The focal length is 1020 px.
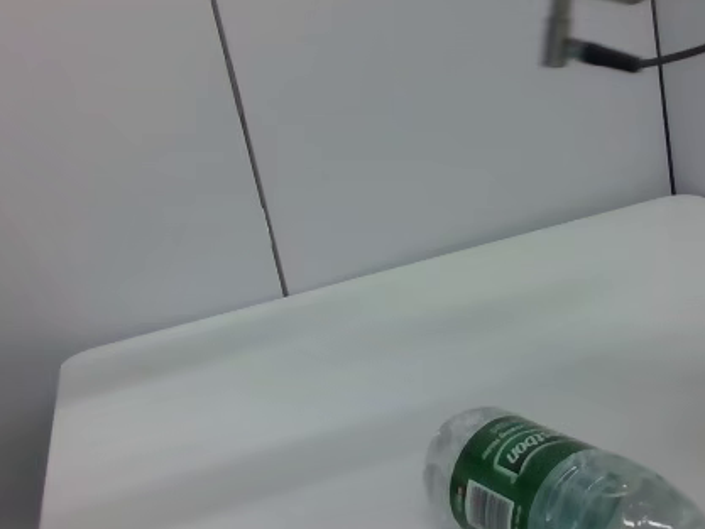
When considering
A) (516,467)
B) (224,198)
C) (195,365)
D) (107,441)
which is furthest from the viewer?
(224,198)

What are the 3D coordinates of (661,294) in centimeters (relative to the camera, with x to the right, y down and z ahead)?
(22.8, 2.2, 74.3)

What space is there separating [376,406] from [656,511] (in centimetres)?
29.2

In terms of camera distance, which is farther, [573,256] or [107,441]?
[573,256]

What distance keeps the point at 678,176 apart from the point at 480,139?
0.698 feet

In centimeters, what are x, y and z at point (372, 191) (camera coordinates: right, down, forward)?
(1.8, -6.6, 93.0)

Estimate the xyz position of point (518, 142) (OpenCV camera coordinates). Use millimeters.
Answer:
(156, -115, 958)

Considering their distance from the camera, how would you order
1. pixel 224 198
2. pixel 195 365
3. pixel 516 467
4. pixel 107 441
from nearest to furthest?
pixel 516 467, pixel 107 441, pixel 195 365, pixel 224 198

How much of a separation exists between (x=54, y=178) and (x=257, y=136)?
0.550 ft

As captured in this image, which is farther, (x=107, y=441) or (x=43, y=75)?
(x=43, y=75)

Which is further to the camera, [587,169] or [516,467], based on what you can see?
[587,169]

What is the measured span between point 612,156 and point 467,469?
609 millimetres

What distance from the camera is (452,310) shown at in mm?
803

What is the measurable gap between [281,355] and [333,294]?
0.135 m

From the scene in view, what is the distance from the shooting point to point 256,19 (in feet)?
2.835

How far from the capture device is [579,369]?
25.54 inches

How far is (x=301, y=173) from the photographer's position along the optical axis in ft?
2.979

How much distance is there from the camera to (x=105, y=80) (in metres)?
0.846

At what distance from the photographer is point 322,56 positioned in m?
0.886

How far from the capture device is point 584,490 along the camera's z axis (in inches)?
15.81

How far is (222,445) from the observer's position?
652mm

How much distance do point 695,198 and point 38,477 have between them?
0.649 metres

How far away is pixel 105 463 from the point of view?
2.164 ft
